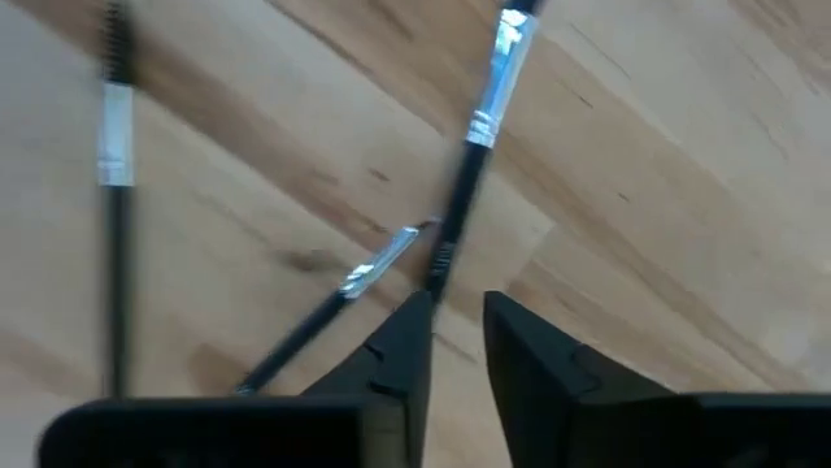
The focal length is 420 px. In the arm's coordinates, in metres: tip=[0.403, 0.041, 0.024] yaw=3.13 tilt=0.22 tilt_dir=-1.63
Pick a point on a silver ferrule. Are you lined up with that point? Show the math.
Silver ferrule: pixel (117, 125)
Going straight down, the gripper lands at: (454, 276)
Offset right in the image ≈ -0.105 m
Offset up in the image ≈ 0.049 m
Image right, in the arm's axes = (cos(yaw), sin(yaw)) = (cos(3.13), sin(3.13)) = (-1.000, 0.012)
Image up, in the arm's axes = (-sin(yaw), cos(yaw)) = (-0.012, -1.000)
Move = offset right * image right + offset up * image up = -0.105 * (-1.000, 0.012) + 0.049 * (-0.012, -1.000) = (0.104, -0.050) m
Goal = tip + move = (0.403, 0.041) + (0.104, -0.050) = (0.507, -0.009) m
Distance to move = sqrt(0.104^2 + (-0.050)^2) = 0.115 m
Lined up (within 0.02 m)? 0.115 >= 0.02, so no
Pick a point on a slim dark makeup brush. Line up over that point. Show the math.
Slim dark makeup brush: pixel (120, 72)
Going straight down, the gripper lands at: (454, 276)
Offset right in the image ≈ -0.102 m
Offset up in the image ≈ 0.064 m
Image right, in the arm's axes = (cos(yaw), sin(yaw)) = (cos(3.13), sin(3.13)) = (-1.000, 0.012)
Image up, in the arm's axes = (-sin(yaw), cos(yaw)) = (-0.012, -1.000)
Move = offset right * image right + offset up * image up = -0.102 * (-1.000, 0.012) + 0.064 * (-0.012, -1.000) = (0.101, -0.065) m
Goal = tip + move = (0.403, 0.041) + (0.101, -0.065) = (0.504, -0.024) m
Distance to move = sqrt(0.101^2 + (-0.065)^2) = 0.120 m
Lined up before the move (within 0.02 m)? 0.120 >= 0.02, so no
